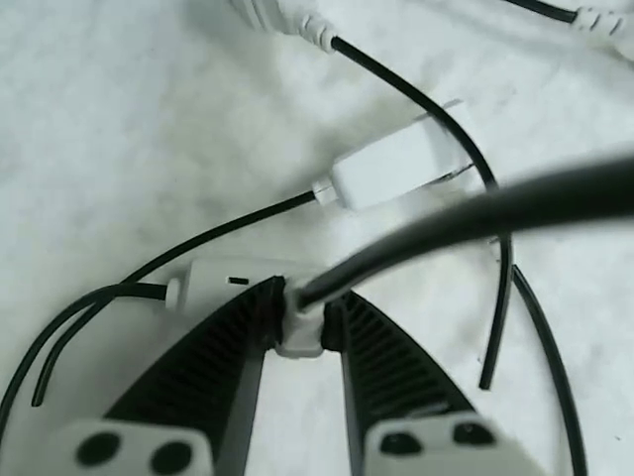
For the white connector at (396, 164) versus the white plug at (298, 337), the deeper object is the white connector.
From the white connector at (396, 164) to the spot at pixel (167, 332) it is ten centimetres.
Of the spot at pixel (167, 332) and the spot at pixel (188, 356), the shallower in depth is the spot at pixel (188, 356).
